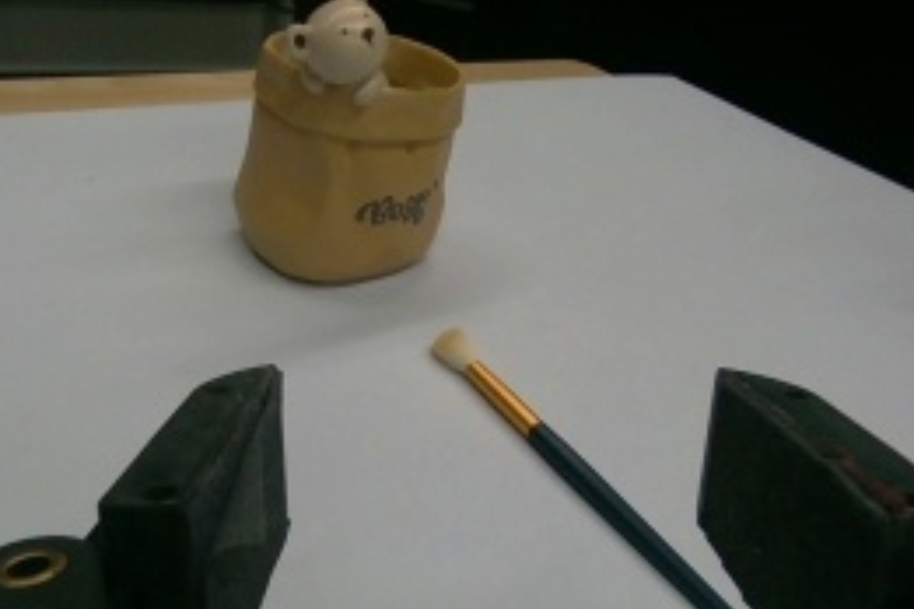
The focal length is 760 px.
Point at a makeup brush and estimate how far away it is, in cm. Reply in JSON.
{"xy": [453, 348], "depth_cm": 27.4}
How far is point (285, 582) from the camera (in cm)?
18.5
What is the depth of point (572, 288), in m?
0.34
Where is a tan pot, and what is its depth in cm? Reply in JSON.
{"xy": [341, 187], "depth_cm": 27.4}
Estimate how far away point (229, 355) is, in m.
0.25
